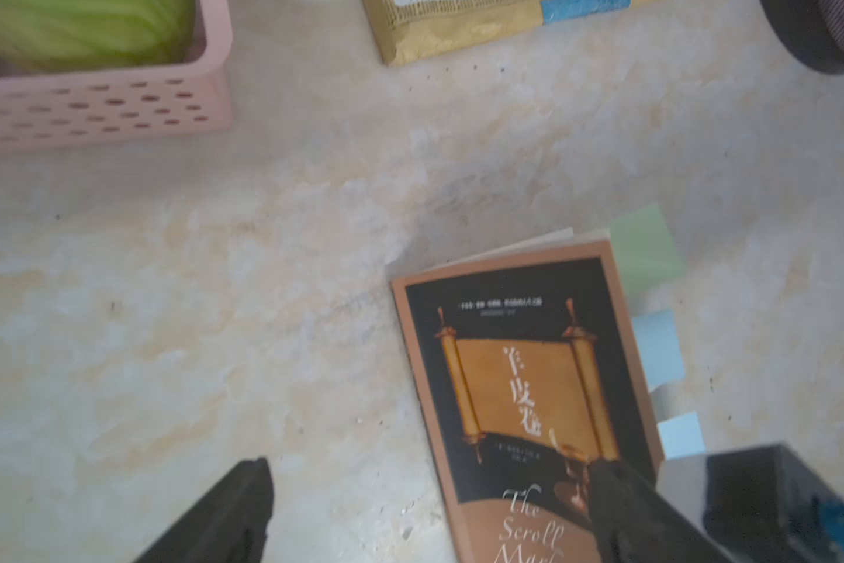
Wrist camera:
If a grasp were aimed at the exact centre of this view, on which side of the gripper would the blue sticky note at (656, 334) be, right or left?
right
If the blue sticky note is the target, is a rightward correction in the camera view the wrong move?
no
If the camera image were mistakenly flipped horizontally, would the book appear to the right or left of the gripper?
left
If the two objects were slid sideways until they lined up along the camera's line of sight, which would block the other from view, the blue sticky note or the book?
the book
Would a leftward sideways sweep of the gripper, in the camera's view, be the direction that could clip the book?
no
